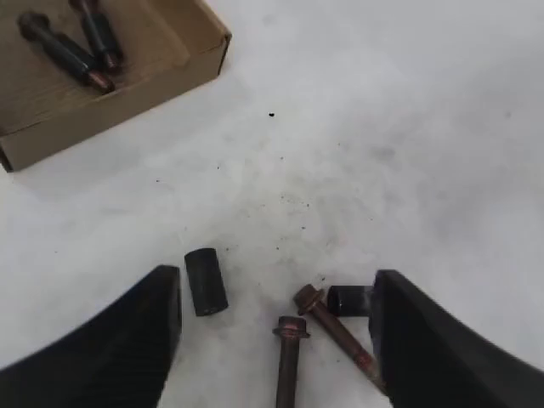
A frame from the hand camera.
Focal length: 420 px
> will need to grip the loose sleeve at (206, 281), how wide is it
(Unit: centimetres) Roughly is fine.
2 centimetres
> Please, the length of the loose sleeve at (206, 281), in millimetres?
I'd guess 35 millimetres.
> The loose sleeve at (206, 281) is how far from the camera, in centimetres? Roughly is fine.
The depth is 22 centimetres.
